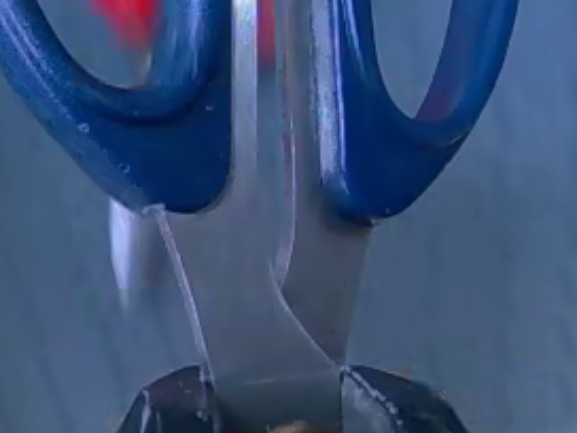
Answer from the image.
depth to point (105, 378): 313 mm
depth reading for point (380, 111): 100 mm
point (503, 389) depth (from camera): 321 mm
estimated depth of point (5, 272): 289 mm
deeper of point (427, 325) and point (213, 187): Point (427, 325)
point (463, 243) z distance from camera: 291 mm
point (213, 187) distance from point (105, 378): 239 mm
